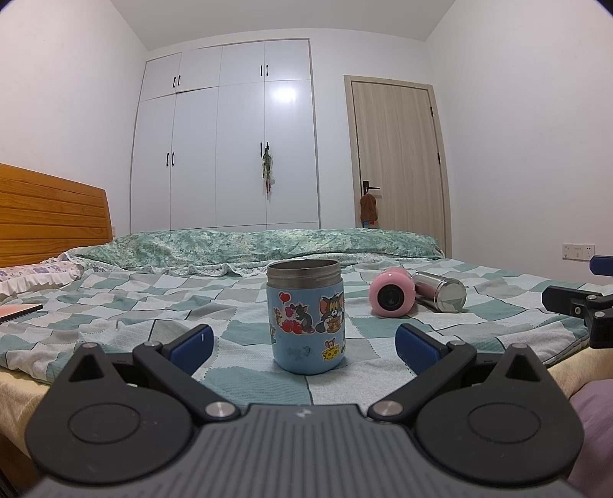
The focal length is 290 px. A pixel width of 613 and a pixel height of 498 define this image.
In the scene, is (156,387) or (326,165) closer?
(156,387)

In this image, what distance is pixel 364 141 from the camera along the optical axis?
7.812 ft

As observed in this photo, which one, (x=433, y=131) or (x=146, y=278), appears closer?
(x=146, y=278)

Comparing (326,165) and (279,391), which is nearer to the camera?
(279,391)

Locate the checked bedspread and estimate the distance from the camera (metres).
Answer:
[115, 307], 0.565 metres

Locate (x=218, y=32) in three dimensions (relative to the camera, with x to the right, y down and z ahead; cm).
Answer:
(-92.7, -232.9, 222.2)

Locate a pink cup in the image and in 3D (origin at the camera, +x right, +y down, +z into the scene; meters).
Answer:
(392,293), at (0.144, 0.065, 0.468)

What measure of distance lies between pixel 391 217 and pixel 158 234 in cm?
187.2

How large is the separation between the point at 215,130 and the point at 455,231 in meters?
2.385

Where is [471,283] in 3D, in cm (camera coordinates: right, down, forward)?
(40.5, 6.9, 62.4)

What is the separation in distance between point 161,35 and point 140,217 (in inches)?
77.67

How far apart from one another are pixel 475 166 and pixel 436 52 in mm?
1398

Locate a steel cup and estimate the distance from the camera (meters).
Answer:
(441, 291), 0.455 meters

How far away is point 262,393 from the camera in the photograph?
0.230 metres

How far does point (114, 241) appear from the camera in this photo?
4.260 ft

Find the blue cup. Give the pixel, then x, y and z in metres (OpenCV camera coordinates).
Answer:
(307, 316), at (0.000, 0.058, 0.271)

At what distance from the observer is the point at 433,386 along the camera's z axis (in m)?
0.069

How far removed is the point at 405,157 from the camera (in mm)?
2408

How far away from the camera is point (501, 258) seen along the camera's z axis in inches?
70.38

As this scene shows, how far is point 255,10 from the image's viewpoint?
6.518 feet

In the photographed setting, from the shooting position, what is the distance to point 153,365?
77 mm
